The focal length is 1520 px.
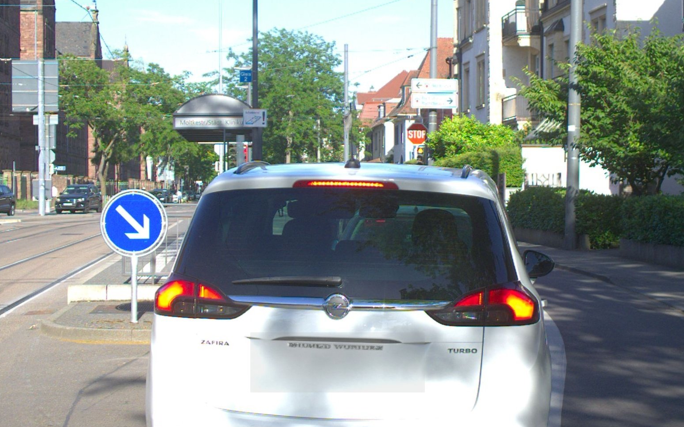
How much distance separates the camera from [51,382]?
11583mm

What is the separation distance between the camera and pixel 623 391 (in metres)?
11.9

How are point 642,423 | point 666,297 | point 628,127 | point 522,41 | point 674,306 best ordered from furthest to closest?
point 522,41 → point 628,127 → point 666,297 → point 674,306 → point 642,423

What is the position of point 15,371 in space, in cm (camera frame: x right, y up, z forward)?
(-266, -128, 1234)

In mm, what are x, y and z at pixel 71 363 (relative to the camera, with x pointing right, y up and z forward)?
(-2309, -1270, 12943)

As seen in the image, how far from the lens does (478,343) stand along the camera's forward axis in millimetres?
6227

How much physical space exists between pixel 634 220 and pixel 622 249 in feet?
2.58

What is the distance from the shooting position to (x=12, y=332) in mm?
15337

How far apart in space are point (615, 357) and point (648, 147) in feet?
67.9

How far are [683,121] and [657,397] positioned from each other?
19417mm

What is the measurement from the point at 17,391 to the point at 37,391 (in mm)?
233

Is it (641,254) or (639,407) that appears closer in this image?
(639,407)

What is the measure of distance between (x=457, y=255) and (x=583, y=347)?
8910 millimetres

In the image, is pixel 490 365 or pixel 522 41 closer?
pixel 490 365

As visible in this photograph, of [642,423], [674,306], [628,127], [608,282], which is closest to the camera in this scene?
[642,423]

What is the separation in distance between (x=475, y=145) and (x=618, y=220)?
78.1 ft

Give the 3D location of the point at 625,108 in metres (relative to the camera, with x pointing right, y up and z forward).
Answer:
(6.46, 2.39, 34.61)

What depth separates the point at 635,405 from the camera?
11.3 meters

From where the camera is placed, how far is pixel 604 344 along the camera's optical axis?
15364 millimetres

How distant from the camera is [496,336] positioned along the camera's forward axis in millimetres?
6248

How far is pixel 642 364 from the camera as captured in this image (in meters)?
13.6

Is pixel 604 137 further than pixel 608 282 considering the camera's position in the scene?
Yes

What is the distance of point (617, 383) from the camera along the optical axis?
12263 millimetres
